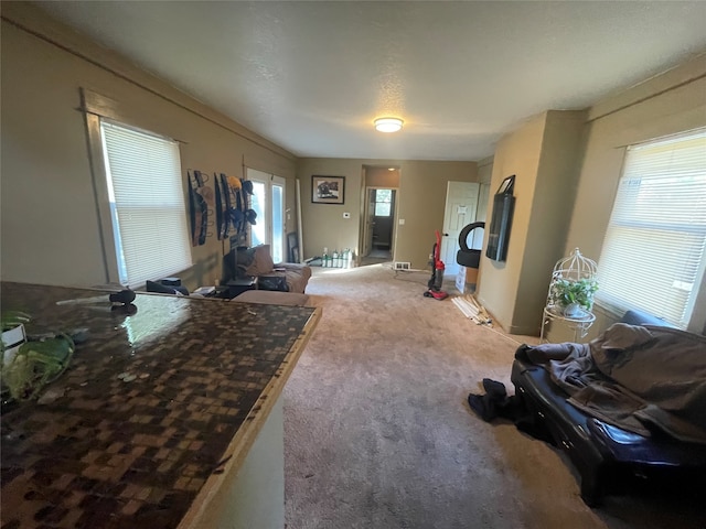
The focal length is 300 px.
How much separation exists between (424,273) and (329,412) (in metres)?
4.66

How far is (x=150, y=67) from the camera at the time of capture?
7.55 ft

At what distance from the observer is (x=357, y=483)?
1574 millimetres

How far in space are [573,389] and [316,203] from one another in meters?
5.77

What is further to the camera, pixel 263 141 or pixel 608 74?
pixel 263 141

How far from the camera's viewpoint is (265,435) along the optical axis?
946 millimetres

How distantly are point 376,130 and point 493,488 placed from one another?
3.72m

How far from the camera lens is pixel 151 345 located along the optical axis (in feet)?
3.04

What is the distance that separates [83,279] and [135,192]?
788mm

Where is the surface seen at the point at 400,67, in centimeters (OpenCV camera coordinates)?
(33, -136, 207)

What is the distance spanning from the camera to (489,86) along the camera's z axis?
2.34 meters

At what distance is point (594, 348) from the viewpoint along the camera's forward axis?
6.65 feet

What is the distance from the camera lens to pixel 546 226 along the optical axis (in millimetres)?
3164

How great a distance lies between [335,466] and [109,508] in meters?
1.46

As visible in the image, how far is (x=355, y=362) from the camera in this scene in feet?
9.04

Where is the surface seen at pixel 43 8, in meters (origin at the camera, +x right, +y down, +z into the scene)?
(-1.67, -1.38, 1.62)

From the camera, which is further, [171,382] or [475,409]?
[475,409]

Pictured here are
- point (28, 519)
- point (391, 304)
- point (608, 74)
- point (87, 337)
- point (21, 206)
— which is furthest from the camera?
point (391, 304)

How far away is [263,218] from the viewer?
5.05 m

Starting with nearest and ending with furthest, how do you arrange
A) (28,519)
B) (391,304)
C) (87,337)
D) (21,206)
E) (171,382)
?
(28,519) → (171,382) → (87,337) → (21,206) → (391,304)

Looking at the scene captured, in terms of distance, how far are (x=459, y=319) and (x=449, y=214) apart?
2.74 m

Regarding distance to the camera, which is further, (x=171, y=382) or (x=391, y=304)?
(x=391, y=304)

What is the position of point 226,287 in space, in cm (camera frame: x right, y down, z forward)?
(-147, 26, 348)
